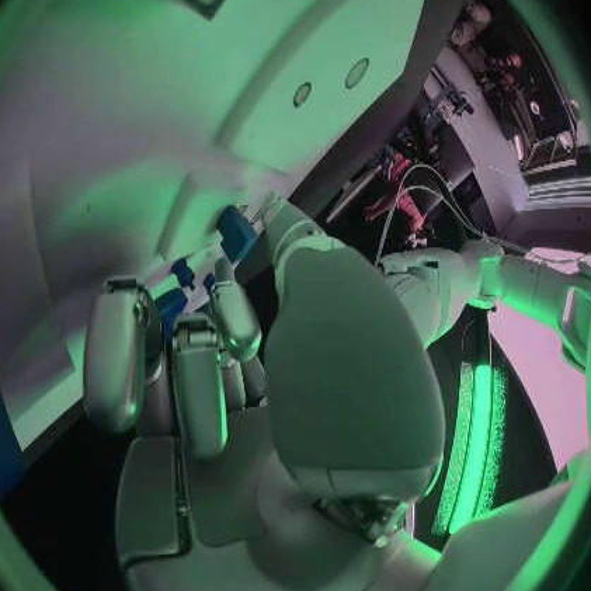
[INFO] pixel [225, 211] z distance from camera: 0.117 m
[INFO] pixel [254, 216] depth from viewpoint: 0.171 m
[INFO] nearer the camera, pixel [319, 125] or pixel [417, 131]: pixel [319, 125]
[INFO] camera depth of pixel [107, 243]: 0.056 m
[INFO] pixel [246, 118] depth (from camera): 0.069 m
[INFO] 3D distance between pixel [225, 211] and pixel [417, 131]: 0.576 m
